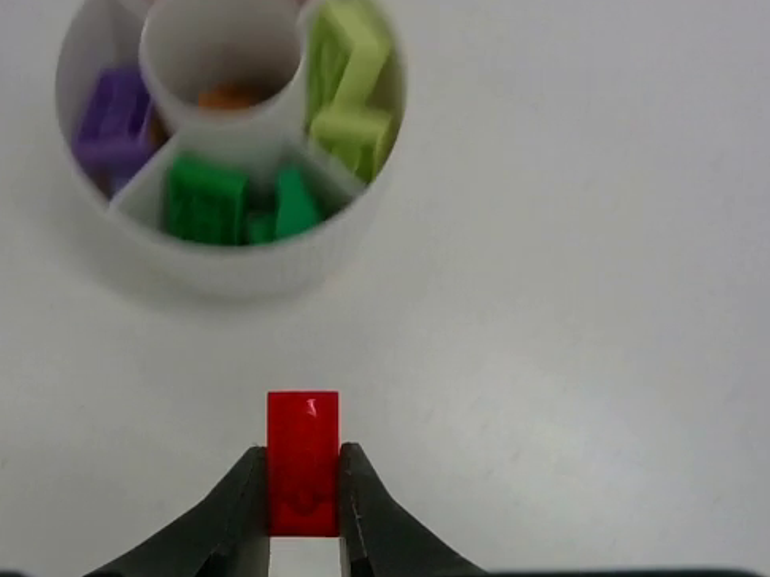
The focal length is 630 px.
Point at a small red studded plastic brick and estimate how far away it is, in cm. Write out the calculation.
Location: (302, 425)
Endpoints: (303, 391), (303, 536)
Size in the image = 536 − 391 = 145 px
Actual size ≈ 3.2 cm
Distance = focal length × actual size / size in the image = 630 × 3.2 / 145 = 13.9 cm
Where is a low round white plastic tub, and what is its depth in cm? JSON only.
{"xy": [215, 275], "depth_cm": 27.7}
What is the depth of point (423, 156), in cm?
35.4
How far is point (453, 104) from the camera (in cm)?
35.9
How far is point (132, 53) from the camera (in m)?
0.29
